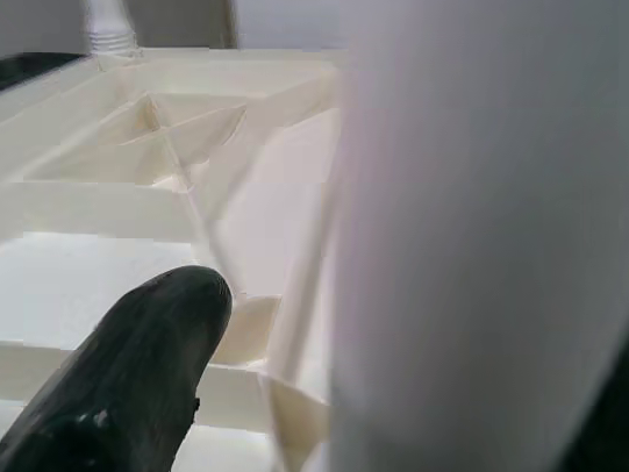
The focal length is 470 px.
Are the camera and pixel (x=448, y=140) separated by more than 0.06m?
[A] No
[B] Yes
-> [A] No
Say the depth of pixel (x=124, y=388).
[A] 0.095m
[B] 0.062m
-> [B] 0.062m
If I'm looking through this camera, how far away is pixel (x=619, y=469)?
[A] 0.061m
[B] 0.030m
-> [A] 0.061m
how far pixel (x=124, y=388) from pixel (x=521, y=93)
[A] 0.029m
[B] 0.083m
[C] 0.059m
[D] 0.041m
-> [C] 0.059m
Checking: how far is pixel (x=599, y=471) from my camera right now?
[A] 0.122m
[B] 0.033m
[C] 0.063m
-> [C] 0.063m
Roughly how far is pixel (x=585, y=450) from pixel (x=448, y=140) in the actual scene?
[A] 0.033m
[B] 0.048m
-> [B] 0.048m
